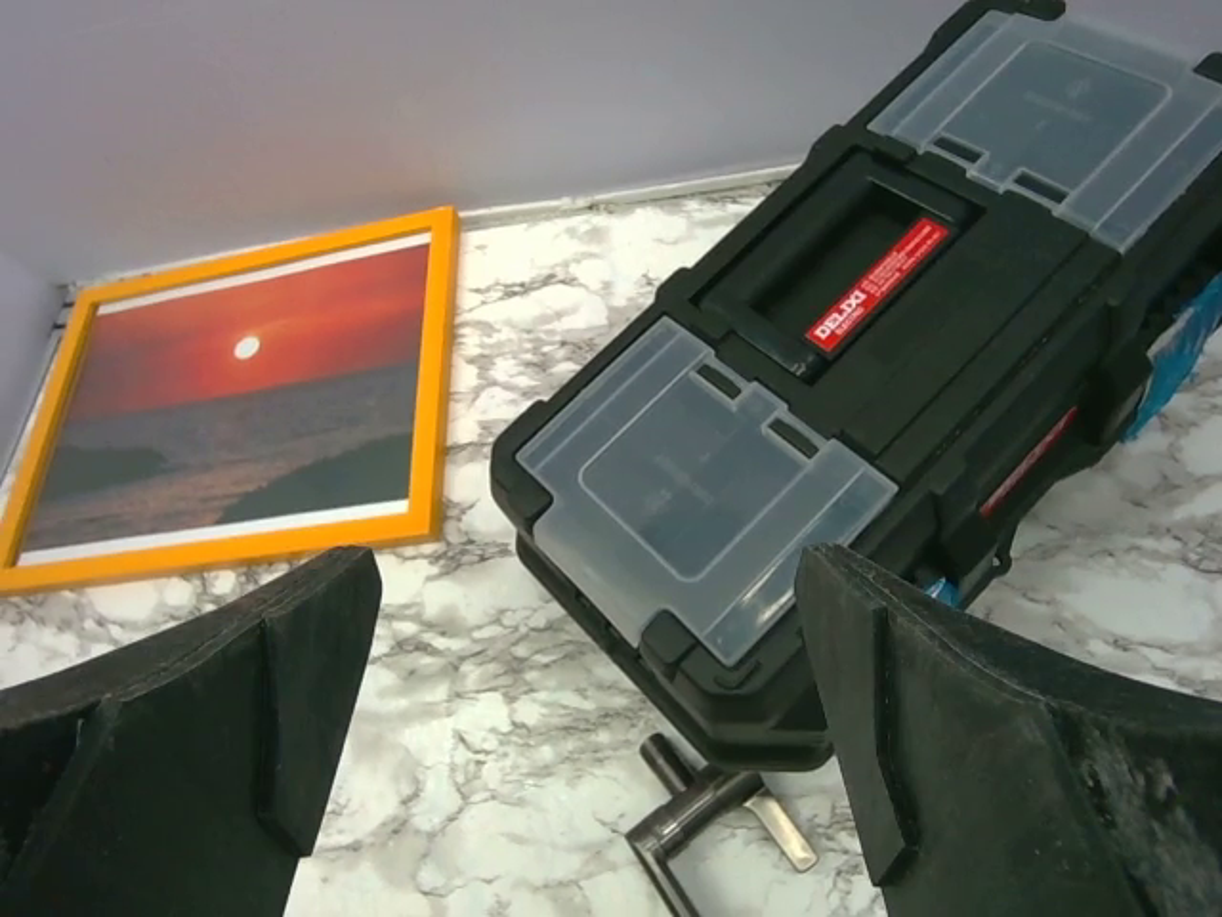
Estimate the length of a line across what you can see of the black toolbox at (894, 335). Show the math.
Real size: about 21.0 cm
Opposite edges: (766, 199), (1044, 494)
Size in pixels = sqrt((1044 - 766)^2 + (494 - 199)^2) = 405 px
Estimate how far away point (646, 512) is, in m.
0.329
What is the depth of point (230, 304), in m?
0.748
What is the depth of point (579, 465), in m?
0.346
